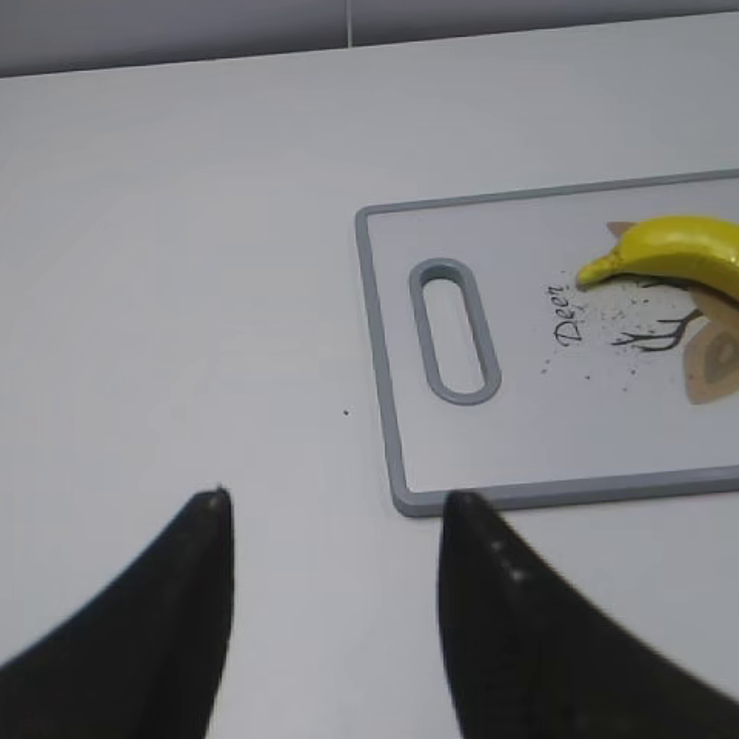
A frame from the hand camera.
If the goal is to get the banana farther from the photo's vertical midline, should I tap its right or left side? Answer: Left.
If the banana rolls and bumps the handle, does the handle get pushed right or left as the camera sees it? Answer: Left.
